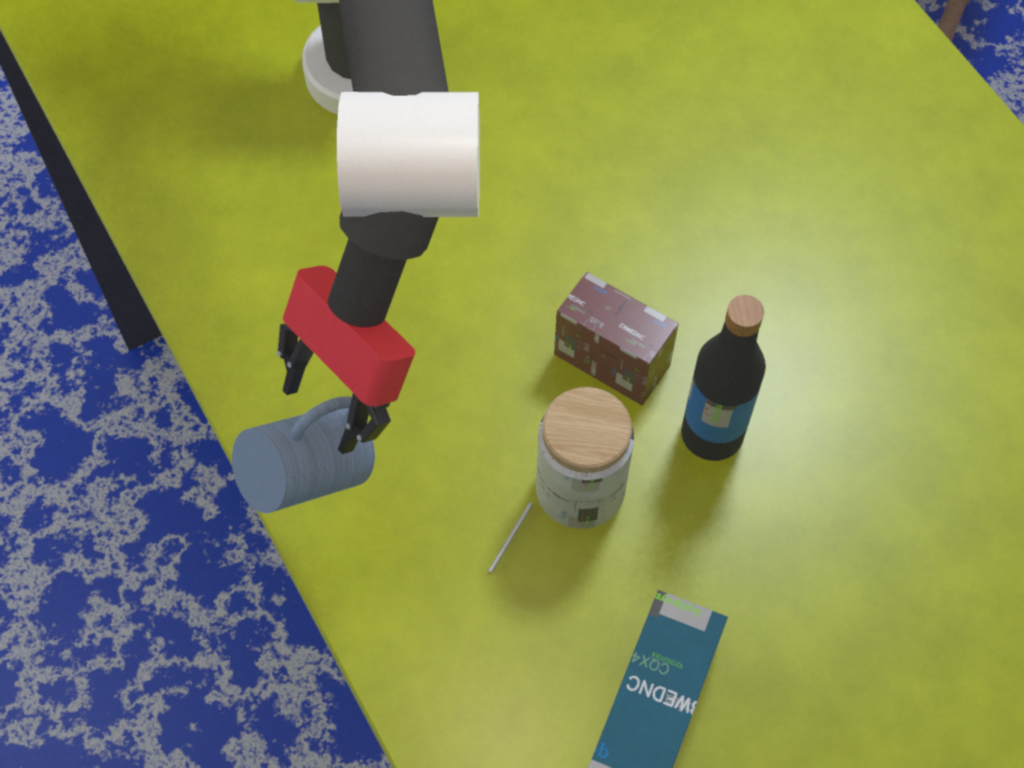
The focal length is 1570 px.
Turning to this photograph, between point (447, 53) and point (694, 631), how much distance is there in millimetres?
709

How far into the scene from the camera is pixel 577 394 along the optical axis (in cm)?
135.2

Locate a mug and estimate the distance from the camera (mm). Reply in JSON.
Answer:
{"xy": [299, 458], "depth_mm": 1271}

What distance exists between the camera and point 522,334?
1534 mm

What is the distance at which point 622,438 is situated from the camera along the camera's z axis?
52.47 inches

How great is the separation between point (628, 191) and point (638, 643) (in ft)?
1.662

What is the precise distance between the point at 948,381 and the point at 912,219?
18.6 cm

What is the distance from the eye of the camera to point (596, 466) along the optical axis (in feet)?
4.340

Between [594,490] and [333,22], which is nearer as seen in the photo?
[594,490]

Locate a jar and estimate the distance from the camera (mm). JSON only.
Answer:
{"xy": [583, 457], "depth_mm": 1325}

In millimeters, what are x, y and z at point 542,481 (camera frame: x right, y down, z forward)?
(27, 87, 1395)

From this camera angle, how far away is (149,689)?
7.643ft

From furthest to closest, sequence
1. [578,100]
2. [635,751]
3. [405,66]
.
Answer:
[578,100]
[635,751]
[405,66]

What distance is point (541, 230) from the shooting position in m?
1.589

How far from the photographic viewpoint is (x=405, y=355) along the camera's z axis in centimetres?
121.0

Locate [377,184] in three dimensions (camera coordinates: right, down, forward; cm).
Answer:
(-9.6, -14.2, 111.8)

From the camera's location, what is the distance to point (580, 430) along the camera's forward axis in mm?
1336

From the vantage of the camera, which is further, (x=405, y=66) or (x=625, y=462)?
(x=625, y=462)

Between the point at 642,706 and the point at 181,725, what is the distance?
3.911ft
